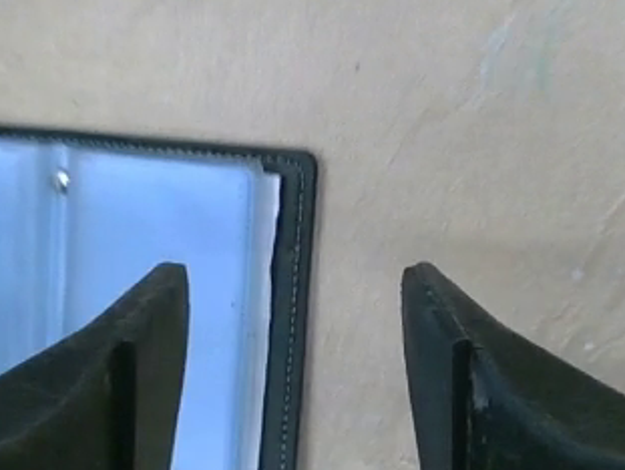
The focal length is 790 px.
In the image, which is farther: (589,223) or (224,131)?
(224,131)

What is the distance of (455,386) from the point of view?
10.2 cm

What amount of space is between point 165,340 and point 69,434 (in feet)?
0.16

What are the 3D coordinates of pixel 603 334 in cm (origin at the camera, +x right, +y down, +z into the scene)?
(7.7, 2.6, 21.1)

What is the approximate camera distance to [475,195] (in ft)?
0.70

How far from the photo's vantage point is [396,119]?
216mm

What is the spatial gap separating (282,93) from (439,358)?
0.13 m

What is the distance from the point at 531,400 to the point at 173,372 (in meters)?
0.07

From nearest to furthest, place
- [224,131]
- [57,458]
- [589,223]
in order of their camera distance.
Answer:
[57,458] < [589,223] < [224,131]

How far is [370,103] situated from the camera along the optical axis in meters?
0.22

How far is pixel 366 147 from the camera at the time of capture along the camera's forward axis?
220mm

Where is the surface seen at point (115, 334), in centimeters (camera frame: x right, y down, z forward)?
(-2.6, 1.3, 10.6)

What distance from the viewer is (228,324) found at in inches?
8.96

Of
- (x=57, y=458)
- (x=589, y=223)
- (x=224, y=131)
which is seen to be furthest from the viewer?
(x=224, y=131)

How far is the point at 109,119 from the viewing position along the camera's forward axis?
0.24 meters

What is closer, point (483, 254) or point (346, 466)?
point (483, 254)

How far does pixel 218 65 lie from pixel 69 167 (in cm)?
5.5

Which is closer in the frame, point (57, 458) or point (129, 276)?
point (57, 458)

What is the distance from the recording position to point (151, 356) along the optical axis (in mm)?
113

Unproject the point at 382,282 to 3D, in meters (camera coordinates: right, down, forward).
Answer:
(0.020, 0.013, 0.225)

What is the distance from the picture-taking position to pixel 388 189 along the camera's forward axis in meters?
0.22

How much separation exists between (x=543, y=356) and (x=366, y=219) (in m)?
0.13

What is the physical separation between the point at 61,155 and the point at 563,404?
0.625 feet
